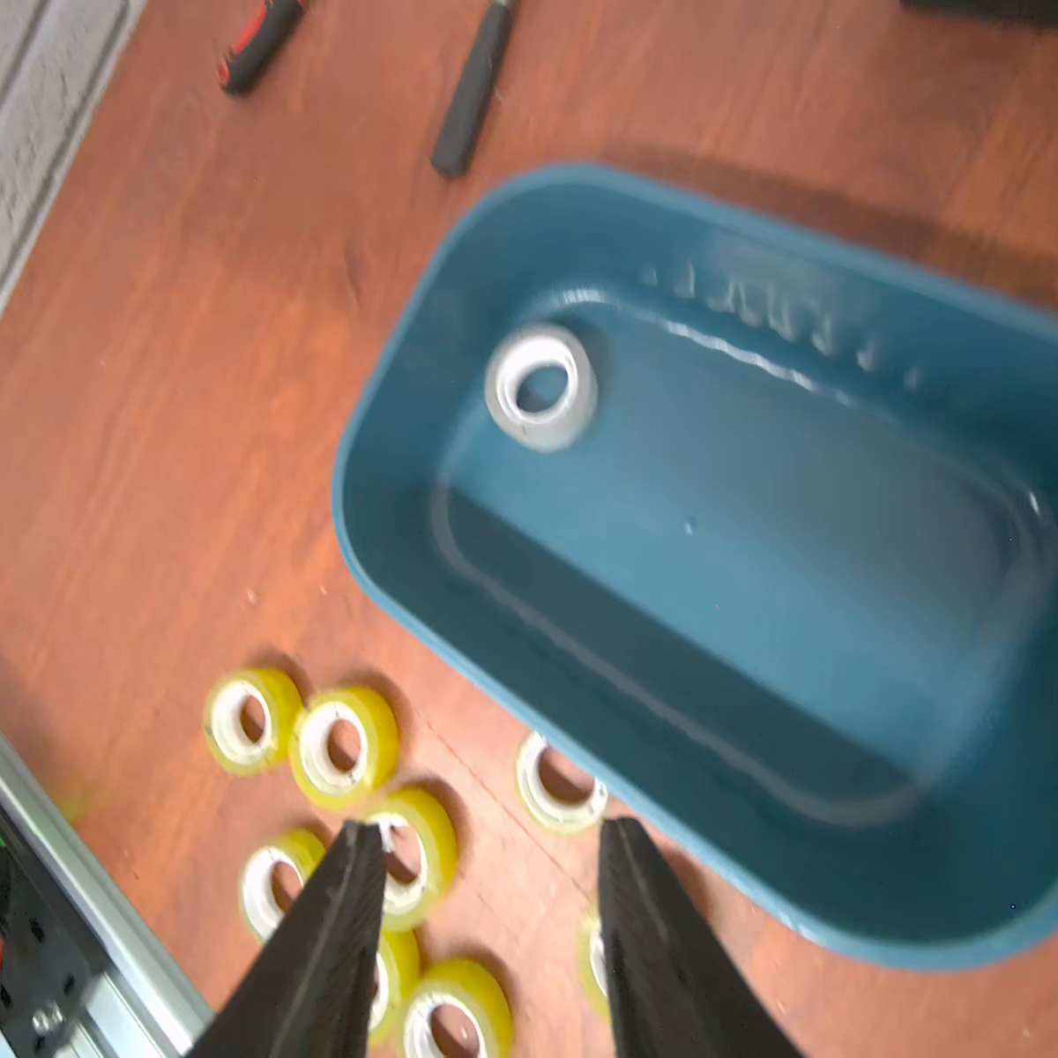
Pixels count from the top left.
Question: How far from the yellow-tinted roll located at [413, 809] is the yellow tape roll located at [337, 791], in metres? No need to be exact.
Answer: 0.04 metres

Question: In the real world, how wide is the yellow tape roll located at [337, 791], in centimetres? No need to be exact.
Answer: 5 centimetres

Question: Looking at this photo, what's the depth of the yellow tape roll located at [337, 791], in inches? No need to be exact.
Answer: 11 inches

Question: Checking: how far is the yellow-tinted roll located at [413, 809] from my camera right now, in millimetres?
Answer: 254 millimetres

